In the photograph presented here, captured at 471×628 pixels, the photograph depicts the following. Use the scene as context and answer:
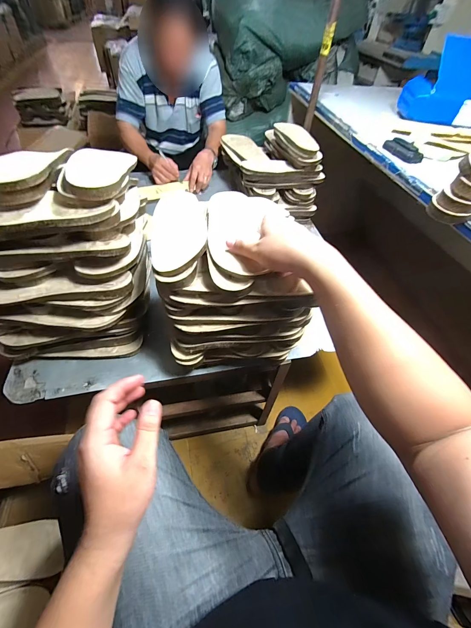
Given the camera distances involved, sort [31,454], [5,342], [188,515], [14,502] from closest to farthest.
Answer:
1. [188,515]
2. [5,342]
3. [31,454]
4. [14,502]

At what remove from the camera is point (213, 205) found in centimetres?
55.2

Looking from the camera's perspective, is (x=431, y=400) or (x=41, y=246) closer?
(x=431, y=400)

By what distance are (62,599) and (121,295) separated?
387 mm

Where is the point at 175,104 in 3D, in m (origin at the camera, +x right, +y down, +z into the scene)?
(-0.272, -0.953, 1.215)

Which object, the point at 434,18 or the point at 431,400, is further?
the point at 434,18

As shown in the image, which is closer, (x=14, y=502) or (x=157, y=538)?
(x=157, y=538)

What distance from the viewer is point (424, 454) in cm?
28.7

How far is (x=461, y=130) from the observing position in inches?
30.51

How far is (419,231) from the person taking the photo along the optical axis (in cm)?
130.7

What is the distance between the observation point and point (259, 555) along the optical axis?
1.395ft

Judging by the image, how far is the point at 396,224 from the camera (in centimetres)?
143.4

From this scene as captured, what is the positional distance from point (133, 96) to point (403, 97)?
1.03m

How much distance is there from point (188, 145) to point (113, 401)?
1455mm

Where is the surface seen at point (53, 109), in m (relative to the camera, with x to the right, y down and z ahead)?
(-1.286, -1.443, 1.889)

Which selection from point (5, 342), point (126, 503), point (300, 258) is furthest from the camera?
point (5, 342)

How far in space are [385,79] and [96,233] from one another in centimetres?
221.6

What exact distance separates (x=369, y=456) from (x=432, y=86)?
1.02m

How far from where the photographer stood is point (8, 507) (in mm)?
778

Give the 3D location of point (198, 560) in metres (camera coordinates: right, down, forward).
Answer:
(-0.053, 0.355, 0.385)

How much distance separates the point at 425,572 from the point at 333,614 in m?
0.25

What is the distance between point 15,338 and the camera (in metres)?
0.53

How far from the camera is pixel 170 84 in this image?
1.14 metres
